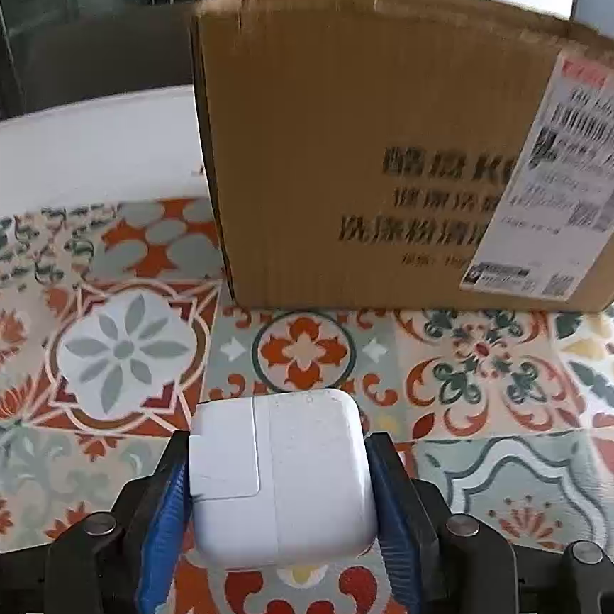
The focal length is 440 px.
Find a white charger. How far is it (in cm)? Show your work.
Pixel: (282, 476)
Endpoints: (189, 491), (370, 472)
Size in pixels = sqrt((370 - 189)^2 + (491 - 472)^2) = 182 px
Physical size: about 4.3 cm
Distance = focal length * physical size / size in pixels = 440 * 4.3 / 182 = 10.4 cm
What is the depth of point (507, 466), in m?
0.17
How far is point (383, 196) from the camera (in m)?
0.17
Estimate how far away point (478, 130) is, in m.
0.14
